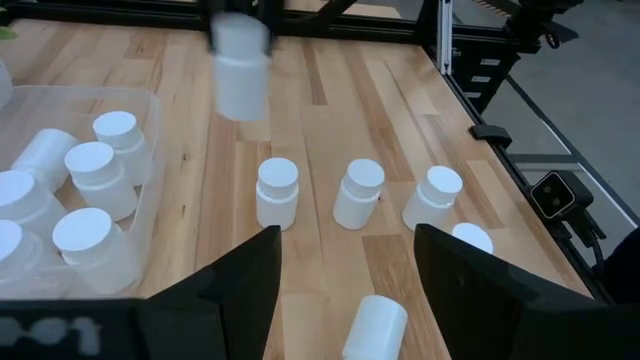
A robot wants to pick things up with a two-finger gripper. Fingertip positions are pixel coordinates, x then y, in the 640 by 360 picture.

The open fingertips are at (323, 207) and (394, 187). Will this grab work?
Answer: Yes

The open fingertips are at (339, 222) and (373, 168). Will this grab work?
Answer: Yes

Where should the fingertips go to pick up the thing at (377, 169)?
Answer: [[330, 183], [386, 203]]

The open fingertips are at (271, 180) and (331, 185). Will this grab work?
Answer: No

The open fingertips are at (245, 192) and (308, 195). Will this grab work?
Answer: Yes

